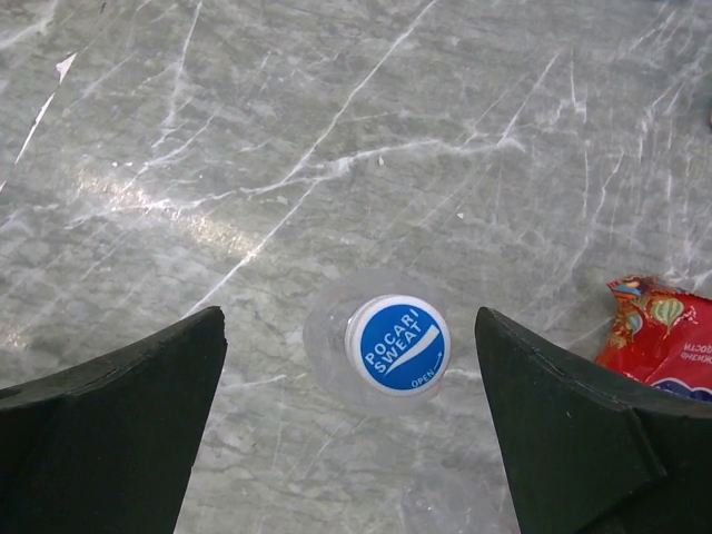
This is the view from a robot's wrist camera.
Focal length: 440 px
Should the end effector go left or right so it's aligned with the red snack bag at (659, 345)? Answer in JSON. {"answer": "right"}
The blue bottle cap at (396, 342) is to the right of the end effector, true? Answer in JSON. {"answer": true}
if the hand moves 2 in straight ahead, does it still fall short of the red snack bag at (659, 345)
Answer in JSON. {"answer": true}
